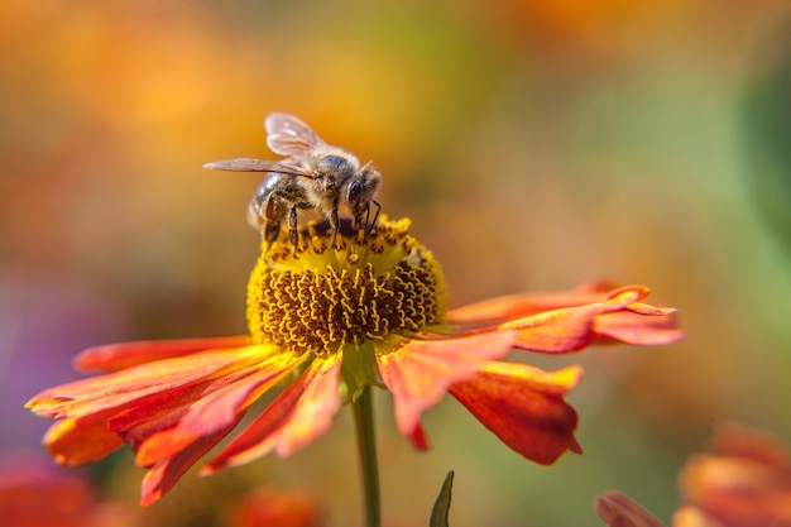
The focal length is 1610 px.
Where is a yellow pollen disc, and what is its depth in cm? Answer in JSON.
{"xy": [344, 288], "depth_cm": 13.6}
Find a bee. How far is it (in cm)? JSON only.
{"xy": [306, 181], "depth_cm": 14.7}
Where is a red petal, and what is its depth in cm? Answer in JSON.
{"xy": [135, 382], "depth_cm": 13.0}
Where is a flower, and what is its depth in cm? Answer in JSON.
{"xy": [341, 355], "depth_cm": 13.1}
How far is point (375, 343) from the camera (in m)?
0.133
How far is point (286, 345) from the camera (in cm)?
13.7
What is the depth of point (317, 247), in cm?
14.1
